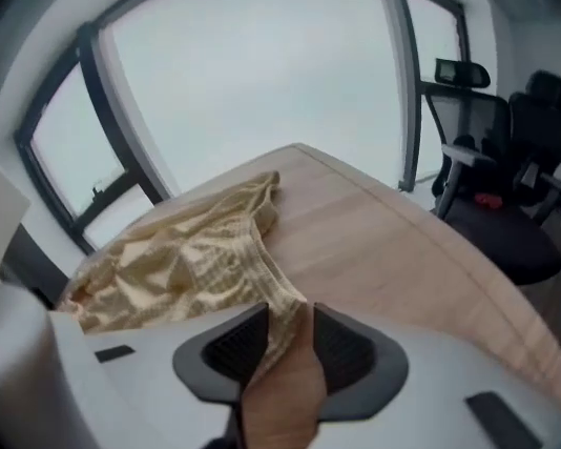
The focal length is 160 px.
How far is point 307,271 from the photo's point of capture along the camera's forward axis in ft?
0.445

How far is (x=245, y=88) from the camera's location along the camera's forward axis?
621 mm

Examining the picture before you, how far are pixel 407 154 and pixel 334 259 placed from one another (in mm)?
1325

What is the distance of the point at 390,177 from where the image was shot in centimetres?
109.6

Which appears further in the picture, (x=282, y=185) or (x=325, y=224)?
(x=282, y=185)

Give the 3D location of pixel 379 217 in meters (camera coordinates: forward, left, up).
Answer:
(0.153, -0.107, 0.008)

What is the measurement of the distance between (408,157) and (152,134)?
1.656m

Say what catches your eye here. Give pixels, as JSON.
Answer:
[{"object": "pants", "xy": [185, 265]}]

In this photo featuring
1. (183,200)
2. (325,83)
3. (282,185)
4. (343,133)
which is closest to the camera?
(282,185)

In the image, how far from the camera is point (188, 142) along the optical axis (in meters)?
0.710

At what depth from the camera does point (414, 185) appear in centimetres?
106.8

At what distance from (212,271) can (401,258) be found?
0.161 m

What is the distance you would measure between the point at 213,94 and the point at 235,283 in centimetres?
87.5

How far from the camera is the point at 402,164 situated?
101.9cm

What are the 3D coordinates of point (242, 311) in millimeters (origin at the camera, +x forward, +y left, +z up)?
(87, 24, -53)

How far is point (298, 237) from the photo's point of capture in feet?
0.562

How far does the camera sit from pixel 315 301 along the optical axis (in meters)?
0.113

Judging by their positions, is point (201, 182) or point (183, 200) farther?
point (201, 182)
